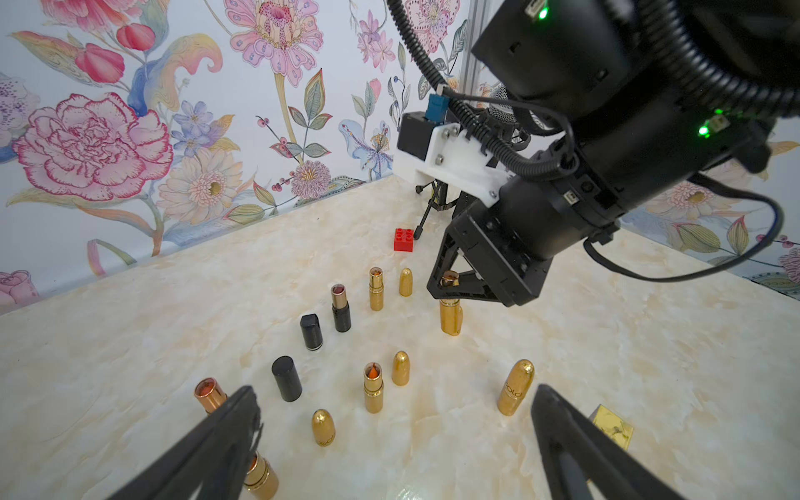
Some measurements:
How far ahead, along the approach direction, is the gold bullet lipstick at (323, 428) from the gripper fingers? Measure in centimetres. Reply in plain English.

About 9 centimeters along the axis.

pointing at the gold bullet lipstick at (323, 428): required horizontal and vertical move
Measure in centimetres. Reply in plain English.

Move 6 centimeters to the left and 16 centimeters down to align with the gold bullet lipstick at (323, 428).

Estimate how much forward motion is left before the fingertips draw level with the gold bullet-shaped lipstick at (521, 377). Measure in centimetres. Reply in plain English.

Approx. 11 centimeters.

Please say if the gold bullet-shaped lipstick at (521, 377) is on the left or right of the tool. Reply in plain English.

The answer is right.

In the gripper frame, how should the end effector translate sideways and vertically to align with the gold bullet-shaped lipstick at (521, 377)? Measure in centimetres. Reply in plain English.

The in-plane displacement from the gripper axis to the gold bullet-shaped lipstick at (521, 377) amounts to 11 centimeters to the right and 12 centimeters down.

